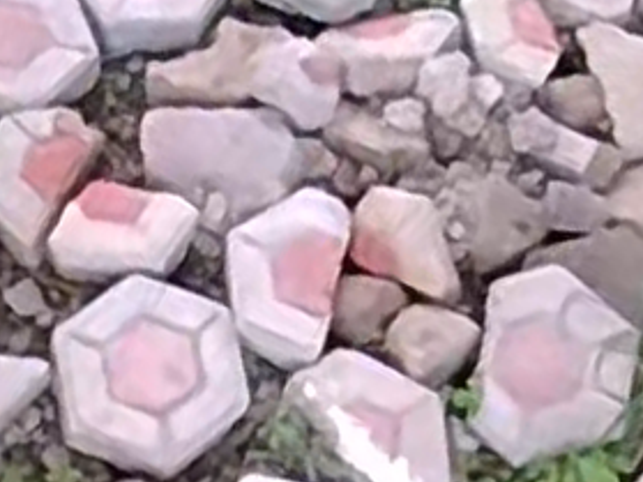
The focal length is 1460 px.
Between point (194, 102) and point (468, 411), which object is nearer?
point (468, 411)

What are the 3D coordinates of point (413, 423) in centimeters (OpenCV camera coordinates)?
(9.8, 19.4, 157.5)

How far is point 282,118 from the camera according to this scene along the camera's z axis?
173.2 centimetres

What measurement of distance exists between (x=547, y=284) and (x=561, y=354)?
94 millimetres

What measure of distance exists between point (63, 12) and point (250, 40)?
0.770 ft

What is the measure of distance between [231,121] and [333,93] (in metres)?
0.136

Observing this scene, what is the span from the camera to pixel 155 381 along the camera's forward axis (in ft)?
5.060

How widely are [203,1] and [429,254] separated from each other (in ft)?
1.502

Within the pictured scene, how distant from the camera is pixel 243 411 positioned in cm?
159.3

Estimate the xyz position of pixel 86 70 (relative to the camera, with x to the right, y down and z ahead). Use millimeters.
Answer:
(-288, -209, 1772)

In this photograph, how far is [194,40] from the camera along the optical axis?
1.847 metres

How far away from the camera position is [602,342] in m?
1.592

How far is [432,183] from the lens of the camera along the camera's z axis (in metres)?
1.732

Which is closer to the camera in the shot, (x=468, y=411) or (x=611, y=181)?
(x=468, y=411)

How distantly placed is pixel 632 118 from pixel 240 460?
0.644 m

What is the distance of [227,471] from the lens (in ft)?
5.162

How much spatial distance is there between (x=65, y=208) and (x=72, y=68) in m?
0.217

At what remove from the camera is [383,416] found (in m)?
1.577

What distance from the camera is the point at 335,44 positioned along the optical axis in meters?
1.801

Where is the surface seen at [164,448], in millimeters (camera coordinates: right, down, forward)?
(-164, 217, 1521)
